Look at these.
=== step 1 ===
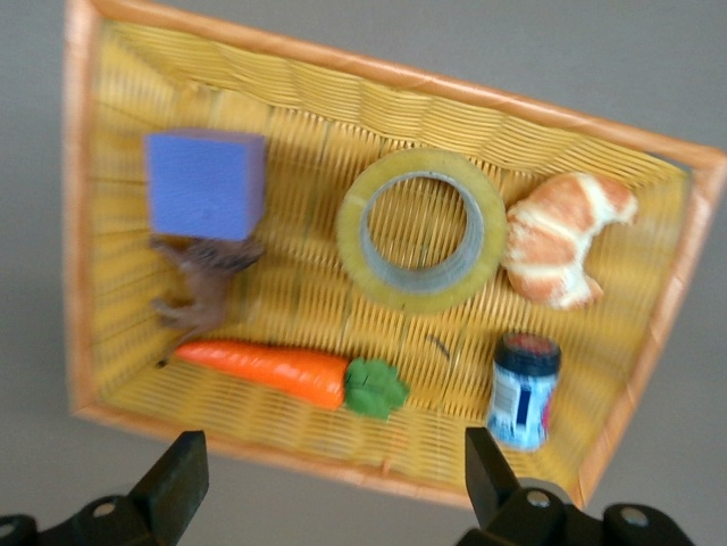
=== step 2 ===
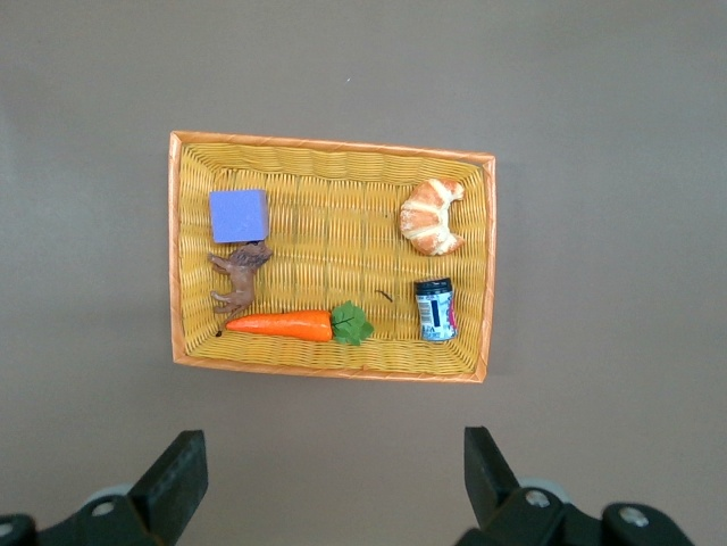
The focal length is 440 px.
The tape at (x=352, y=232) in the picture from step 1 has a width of eleven centimetres.
